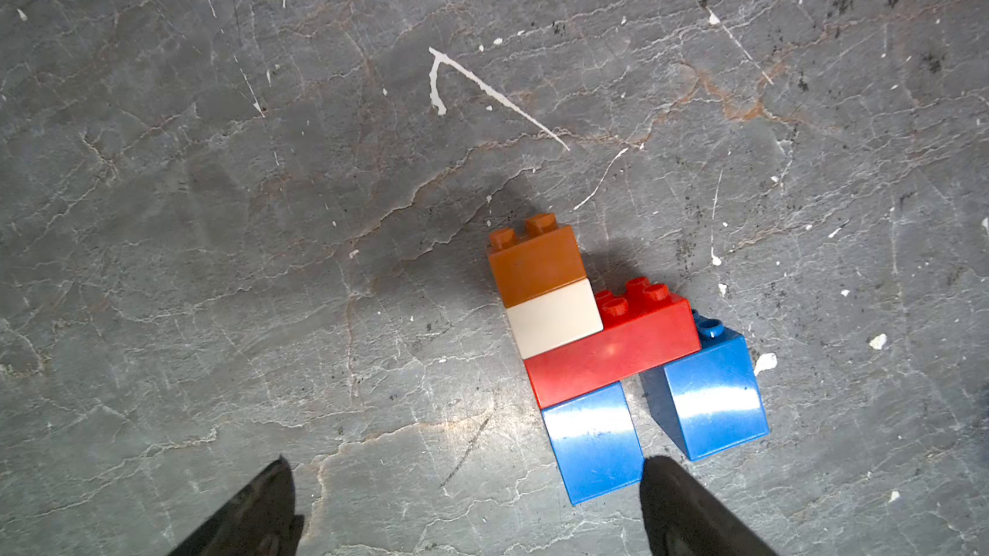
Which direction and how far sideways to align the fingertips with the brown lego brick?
2.1 cm right
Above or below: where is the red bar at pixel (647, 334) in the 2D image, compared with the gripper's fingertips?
above
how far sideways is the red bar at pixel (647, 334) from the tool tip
6.3 cm right
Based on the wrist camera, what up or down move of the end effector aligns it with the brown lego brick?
2.6 cm up
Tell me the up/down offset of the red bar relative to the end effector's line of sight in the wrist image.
0.3 cm up
